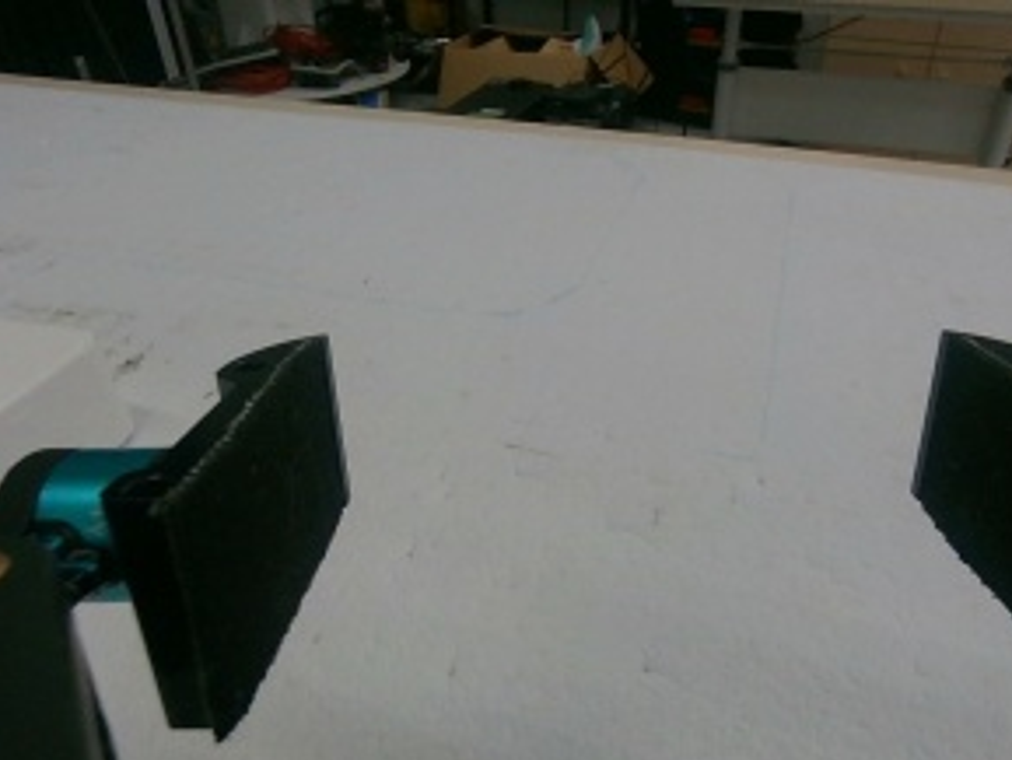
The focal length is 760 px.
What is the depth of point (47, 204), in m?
0.341
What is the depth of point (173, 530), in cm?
6.7
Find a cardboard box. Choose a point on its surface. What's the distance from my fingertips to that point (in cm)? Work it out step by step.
Where the fingertips would meet: at (629, 463), depth ~ 11.2 cm
Cardboard box: at (495, 54), depth ~ 241.8 cm
Ahead = object depth - fingertip depth = 241.8 - 11.2 = 230.6 cm
Right of the fingertips ~ -24.5 cm
Down from the fingertips ~ -117.0 cm
Straight-line distance = sqrt(ahead**2 + right**2 + down**2) = sqrt(230.6**2 + (-24.5)**2 + (-117.0)**2) = 259.7 cm
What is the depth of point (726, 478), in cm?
19.4
